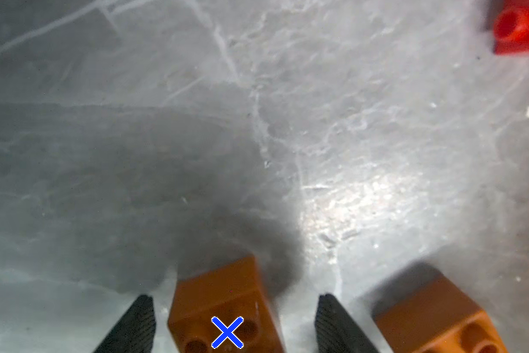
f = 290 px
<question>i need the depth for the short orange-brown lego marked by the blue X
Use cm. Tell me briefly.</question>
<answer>Approximately 9 centimetres.</answer>
